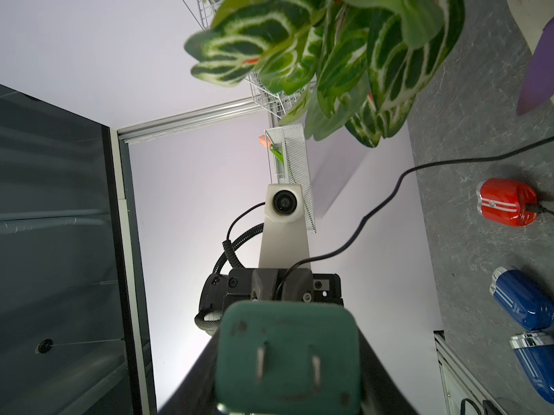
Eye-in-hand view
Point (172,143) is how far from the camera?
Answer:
Looks like 84.0 centimetres.
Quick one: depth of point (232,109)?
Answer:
Maybe 76.2 centimetres.
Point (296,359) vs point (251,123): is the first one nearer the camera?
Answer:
yep
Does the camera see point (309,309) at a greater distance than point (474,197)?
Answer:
nope
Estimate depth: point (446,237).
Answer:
51.4 centimetres from the camera.
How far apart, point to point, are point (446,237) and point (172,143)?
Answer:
I get 86.7 centimetres.
